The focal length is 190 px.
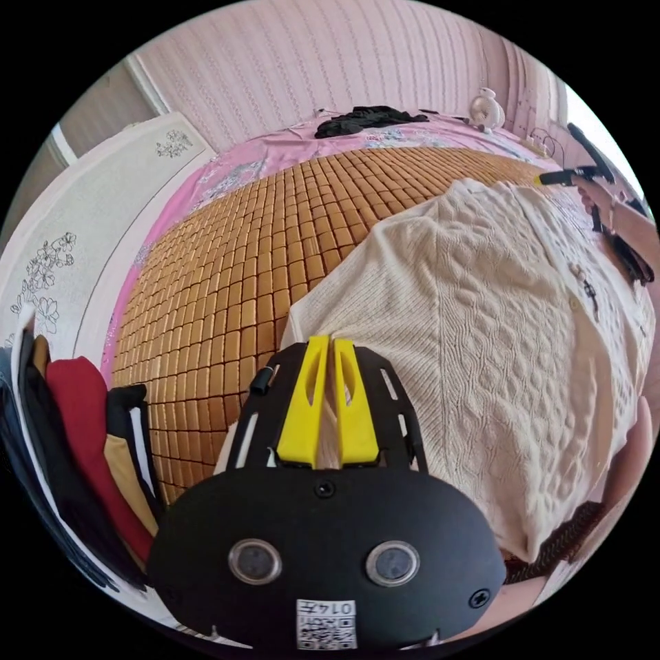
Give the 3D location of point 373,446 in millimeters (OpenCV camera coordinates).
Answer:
(16, 42, 61)

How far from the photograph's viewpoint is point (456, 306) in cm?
17.7

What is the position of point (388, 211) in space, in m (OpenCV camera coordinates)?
(0.094, -0.190, 0.271)

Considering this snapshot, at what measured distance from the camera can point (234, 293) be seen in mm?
261

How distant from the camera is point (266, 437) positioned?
0.206 feet

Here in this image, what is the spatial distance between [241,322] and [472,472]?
0.986 feet

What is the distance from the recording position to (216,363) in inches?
8.60

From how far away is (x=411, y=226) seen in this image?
0.225 m

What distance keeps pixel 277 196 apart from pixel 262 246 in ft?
0.586

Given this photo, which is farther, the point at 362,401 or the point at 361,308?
the point at 361,308

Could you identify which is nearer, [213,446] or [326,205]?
[213,446]

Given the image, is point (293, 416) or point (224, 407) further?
point (224, 407)

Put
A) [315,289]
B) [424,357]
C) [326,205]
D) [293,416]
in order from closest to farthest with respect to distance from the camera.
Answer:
1. [293,416]
2. [424,357]
3. [315,289]
4. [326,205]

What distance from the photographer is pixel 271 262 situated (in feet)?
0.892

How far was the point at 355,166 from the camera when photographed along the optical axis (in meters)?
0.369

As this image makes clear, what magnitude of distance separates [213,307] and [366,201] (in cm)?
30.9

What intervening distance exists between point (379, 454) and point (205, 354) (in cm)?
25.1

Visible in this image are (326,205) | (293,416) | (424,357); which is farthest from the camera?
(326,205)

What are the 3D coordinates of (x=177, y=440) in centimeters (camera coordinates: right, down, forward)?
(-20.7, 14.6, 18.6)

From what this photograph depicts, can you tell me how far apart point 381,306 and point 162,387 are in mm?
330

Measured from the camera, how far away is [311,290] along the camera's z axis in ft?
0.730

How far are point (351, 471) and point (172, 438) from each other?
0.935 ft

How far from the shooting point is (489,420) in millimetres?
124
